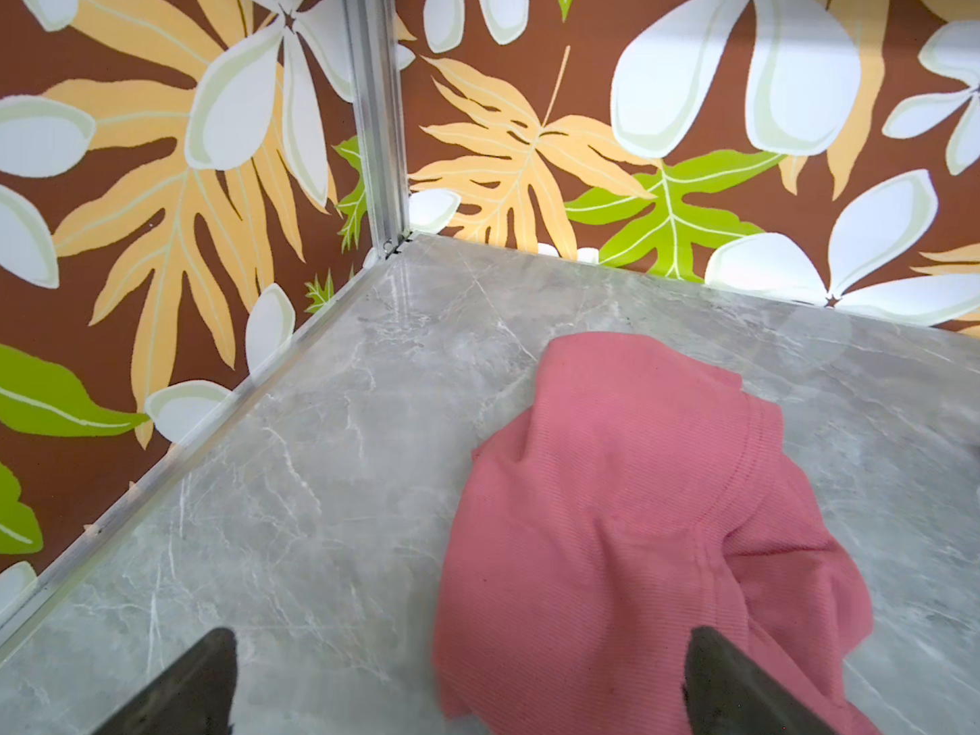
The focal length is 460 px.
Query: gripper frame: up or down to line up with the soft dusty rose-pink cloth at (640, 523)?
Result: down
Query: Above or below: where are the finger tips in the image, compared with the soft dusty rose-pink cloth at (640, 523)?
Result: below
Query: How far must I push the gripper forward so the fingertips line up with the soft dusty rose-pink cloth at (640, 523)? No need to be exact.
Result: 0.12 metres
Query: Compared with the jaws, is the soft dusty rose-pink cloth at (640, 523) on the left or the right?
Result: right
